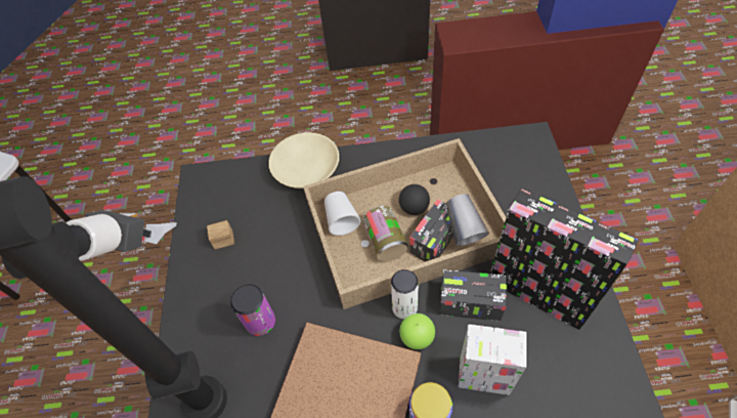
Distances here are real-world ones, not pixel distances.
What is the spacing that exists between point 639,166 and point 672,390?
1.01 m

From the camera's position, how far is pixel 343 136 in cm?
260.7

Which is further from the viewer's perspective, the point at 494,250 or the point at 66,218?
the point at 66,218

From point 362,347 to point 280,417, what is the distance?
0.20 metres

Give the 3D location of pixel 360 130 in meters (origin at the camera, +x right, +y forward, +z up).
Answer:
(-0.038, 2.623, 0.390)

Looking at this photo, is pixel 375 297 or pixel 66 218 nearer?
pixel 375 297

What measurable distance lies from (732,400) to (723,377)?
8.4 cm

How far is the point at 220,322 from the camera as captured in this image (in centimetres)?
114.3

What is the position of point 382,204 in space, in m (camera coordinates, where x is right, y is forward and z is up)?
(0.034, 1.290, 0.011)

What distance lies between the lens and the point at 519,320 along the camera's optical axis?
1.10 m

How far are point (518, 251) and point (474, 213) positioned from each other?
0.15 metres

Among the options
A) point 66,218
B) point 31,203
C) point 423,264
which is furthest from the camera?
point 66,218

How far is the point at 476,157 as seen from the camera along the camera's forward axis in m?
1.36

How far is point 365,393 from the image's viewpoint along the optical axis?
39.62 inches

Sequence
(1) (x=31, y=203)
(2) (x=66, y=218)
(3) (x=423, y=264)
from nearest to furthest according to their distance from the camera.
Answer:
(1) (x=31, y=203)
(3) (x=423, y=264)
(2) (x=66, y=218)

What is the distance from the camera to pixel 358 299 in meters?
1.13

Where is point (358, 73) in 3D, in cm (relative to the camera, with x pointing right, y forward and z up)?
(-5.2, 286.2, 73.6)

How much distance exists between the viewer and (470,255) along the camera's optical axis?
113.7 centimetres

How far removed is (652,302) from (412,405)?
4.914 feet

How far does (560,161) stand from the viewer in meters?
1.33

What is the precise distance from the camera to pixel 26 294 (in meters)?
2.21

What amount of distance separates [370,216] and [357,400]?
0.40 metres
